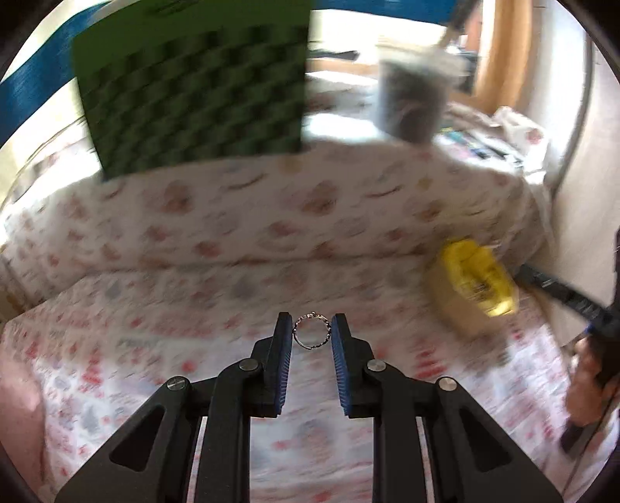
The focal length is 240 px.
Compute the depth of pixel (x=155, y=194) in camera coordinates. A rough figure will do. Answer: Depth: 0.17 m.
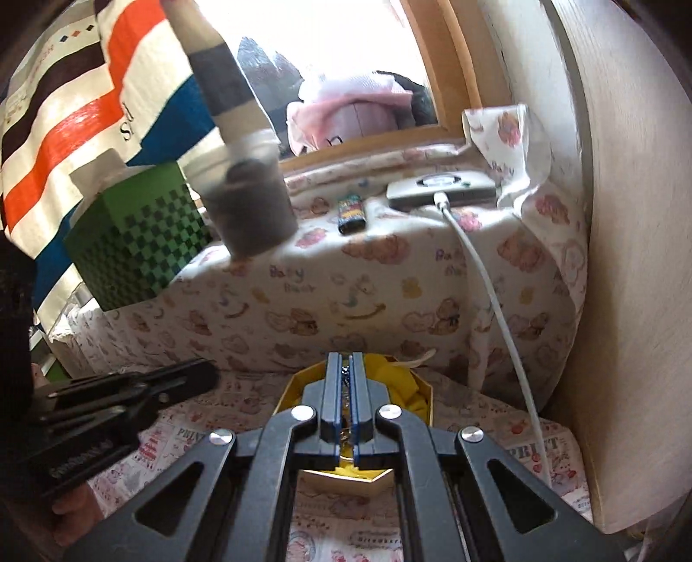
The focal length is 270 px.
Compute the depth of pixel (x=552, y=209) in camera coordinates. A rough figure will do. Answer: Depth: 0.15 m.
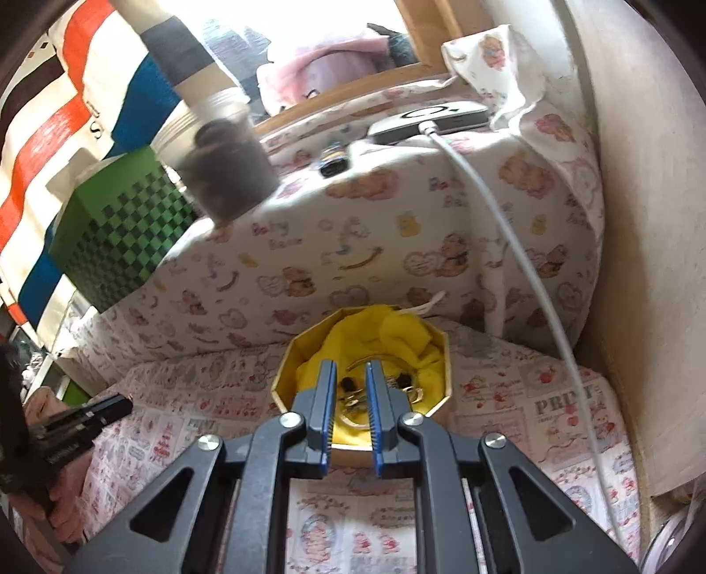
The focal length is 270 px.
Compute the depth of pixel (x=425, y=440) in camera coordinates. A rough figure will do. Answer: Depth: 0.07 m.
